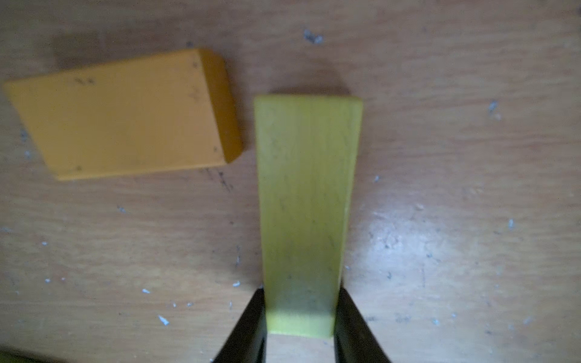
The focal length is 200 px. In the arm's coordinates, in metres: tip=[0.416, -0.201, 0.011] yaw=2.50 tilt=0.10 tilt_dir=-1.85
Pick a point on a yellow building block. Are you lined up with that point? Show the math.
Yellow building block: pixel (303, 276)
Going straight down, the gripper lands at: (297, 298)
Error right in the picture ≈ 0.003 m
Error up in the picture ≈ 0.023 m
Picture right, in the arm's axes = (cos(yaw), sin(yaw)) = (cos(2.50), sin(2.50)) = (-0.801, 0.598)
Picture up, in the arm's axes = (-sin(yaw), cos(yaw)) = (-0.598, -0.801)
Move = error right * picture right + error up * picture up = 0.003 * (-0.801, 0.598) + 0.023 * (-0.598, -0.801) = (-0.016, -0.017) m
Goal = tip + move = (0.416, -0.201) + (-0.016, -0.017) = (0.400, -0.218) m
Length of the move = sqrt((-0.016)^2 + (-0.017)^2) = 0.023 m
Lined up (within 0.02 m)? 0.023 >= 0.02, so no
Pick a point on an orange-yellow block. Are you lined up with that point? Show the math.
Orange-yellow block: pixel (142, 115)
Going straight down, the gripper lands at: (297, 298)
Error right in the picture ≈ -0.044 m
Error up in the picture ≈ 0.077 m
Picture right, in the arm's axes = (cos(yaw), sin(yaw)) = (cos(2.50), sin(2.50)) = (-0.801, 0.598)
Picture up, in the arm's axes = (-sin(yaw), cos(yaw)) = (-0.598, -0.801)
Move = error right * picture right + error up * picture up = -0.044 * (-0.801, 0.598) + 0.077 * (-0.598, -0.801) = (-0.011, -0.088) m
Goal = tip + move = (0.416, -0.201) + (-0.011, -0.088) = (0.405, -0.289) m
Length of the move = sqrt((-0.011)^2 + (-0.088)^2) = 0.089 m
Lined up (within 0.02 m)? 0.089 >= 0.02, so no
